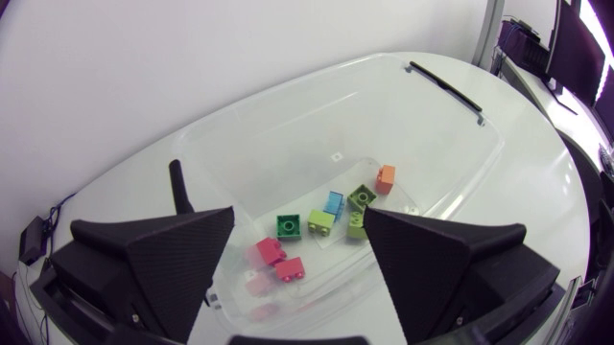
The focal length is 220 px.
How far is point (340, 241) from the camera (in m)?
0.276
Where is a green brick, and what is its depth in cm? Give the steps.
Location: (320, 220)
Opposite edges: (308, 219), (331, 225)
Size in the image = √((331 − 308)² + (225 − 219)²) = 24 px
Real size ≈ 3.0 cm
Depth = focal length × real size / size in the image = 220 × 3.0 / 24 = 27.5 cm
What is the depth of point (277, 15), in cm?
41.0
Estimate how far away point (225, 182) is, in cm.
24.2
